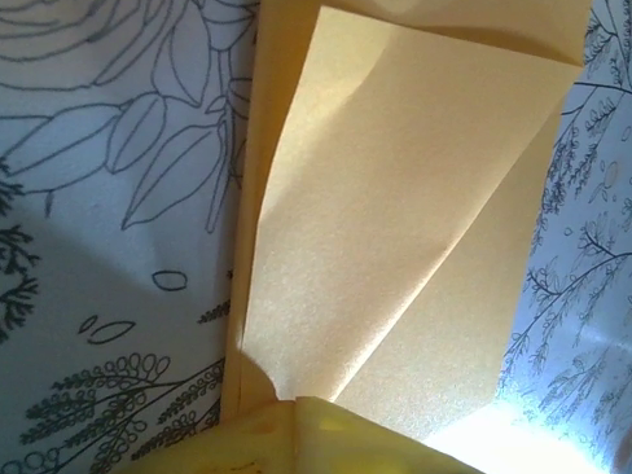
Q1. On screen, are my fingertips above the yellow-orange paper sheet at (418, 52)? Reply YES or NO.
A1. NO

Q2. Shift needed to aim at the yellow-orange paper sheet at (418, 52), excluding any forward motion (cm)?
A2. 2.1cm to the right and 6.3cm up

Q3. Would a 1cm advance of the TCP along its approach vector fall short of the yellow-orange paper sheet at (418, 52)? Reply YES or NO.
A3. YES

